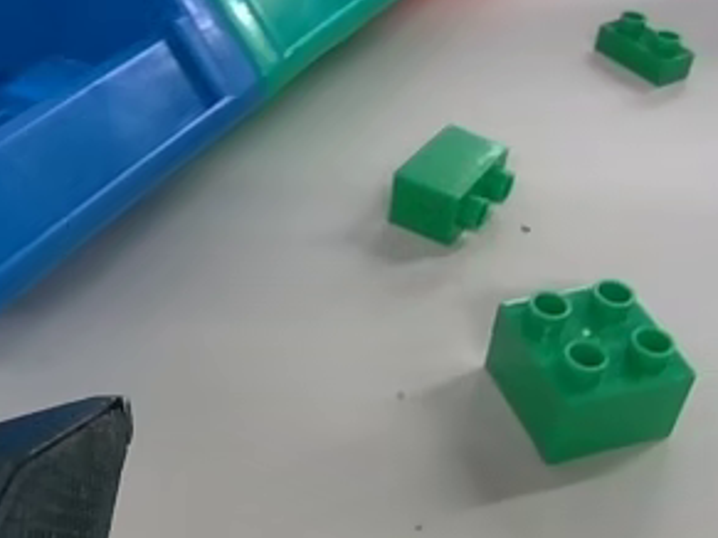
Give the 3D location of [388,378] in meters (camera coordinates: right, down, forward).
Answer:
(0.007, 0.025, 0.216)

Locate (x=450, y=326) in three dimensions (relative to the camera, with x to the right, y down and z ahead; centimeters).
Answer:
(2.2, 1.4, 23.0)

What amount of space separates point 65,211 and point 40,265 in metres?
0.013

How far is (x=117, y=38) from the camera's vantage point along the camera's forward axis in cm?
24.5

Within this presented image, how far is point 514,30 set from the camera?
352 mm

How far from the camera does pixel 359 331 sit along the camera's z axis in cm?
22.8

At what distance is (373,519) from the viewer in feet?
0.613

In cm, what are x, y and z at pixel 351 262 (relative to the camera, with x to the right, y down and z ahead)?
(-0.2, -0.1, 24.8)

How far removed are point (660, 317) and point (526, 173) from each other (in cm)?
6.5

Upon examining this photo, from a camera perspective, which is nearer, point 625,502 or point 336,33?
point 625,502

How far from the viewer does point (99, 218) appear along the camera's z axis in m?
0.205

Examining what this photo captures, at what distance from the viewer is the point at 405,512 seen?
0.619 feet

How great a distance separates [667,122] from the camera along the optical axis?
309 millimetres

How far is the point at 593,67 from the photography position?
1.097 feet

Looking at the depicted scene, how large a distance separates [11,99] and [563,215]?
0.143 meters

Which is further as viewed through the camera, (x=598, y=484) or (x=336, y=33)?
(x=336, y=33)

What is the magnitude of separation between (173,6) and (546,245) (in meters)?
0.109

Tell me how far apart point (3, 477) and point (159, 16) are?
0.179 meters

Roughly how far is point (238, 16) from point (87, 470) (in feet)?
0.567

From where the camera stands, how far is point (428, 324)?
0.231 meters
